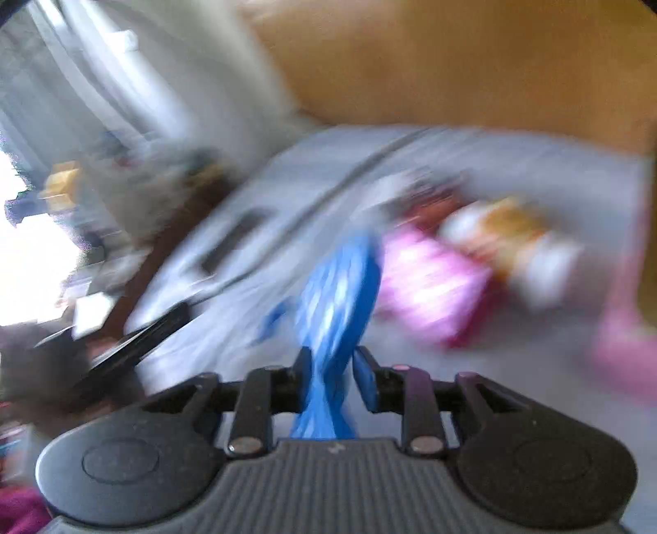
[request] What's the range from the camera to the surface at [237, 466]?
[reply] about 0.048 meters
[request] What's the range from the camera to the surface at [113, 210]?
[reply] about 0.637 meters
[request] What's the range from the camera to the surface at [462, 355]?
[reply] about 0.207 meters
[request] What's the range from the camera to the surface at [164, 87]?
[reply] about 0.574 meters
[request] What's the range from the camera to the surface at [365, 50]?
[reply] about 0.372 meters
